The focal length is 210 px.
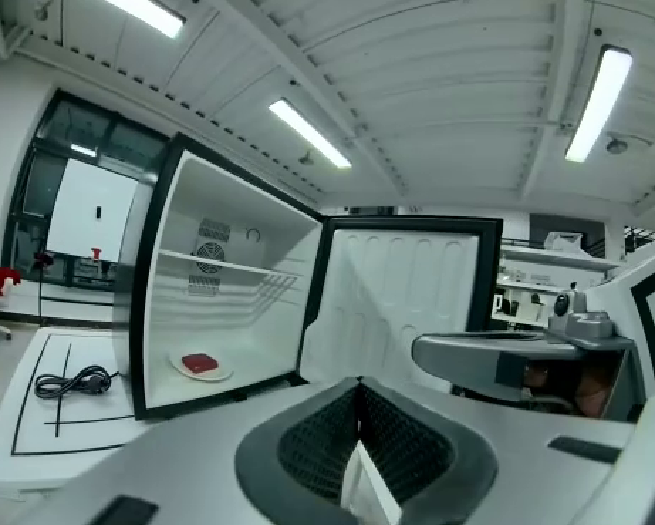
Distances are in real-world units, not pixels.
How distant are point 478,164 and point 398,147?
1.068 meters

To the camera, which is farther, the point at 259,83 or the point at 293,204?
the point at 259,83

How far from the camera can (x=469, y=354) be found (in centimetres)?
10.1

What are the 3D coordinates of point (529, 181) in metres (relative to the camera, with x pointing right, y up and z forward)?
(2.467, 1.055, 1.912)

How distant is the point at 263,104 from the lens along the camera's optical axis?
2233 millimetres

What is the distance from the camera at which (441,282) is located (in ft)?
1.232

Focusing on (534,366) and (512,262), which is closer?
(534,366)

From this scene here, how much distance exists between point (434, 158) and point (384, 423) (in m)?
3.122

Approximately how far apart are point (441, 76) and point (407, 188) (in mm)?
2279

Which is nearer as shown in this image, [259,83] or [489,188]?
[259,83]

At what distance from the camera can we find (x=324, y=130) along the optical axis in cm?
250.5

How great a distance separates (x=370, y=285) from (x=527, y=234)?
13.650 feet

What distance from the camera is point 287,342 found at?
23.02 inches

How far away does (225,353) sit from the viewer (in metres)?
0.564

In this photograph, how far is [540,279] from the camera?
74.43 inches

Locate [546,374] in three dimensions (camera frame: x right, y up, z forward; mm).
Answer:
(114, -61, 71)

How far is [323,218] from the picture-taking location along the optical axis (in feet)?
1.934
